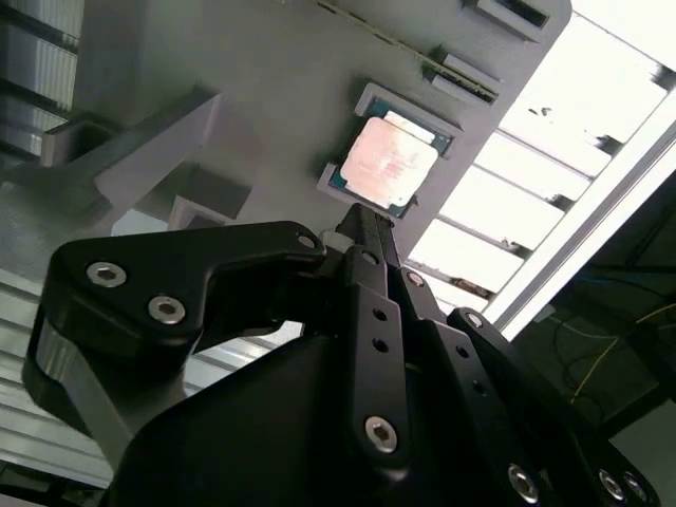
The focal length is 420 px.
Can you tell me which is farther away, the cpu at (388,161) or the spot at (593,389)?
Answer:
Farther: the spot at (593,389)
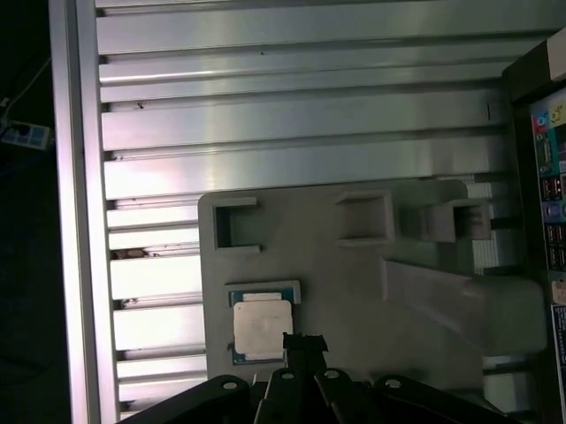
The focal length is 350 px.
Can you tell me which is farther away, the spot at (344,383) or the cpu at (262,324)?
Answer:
Farther: the cpu at (262,324)
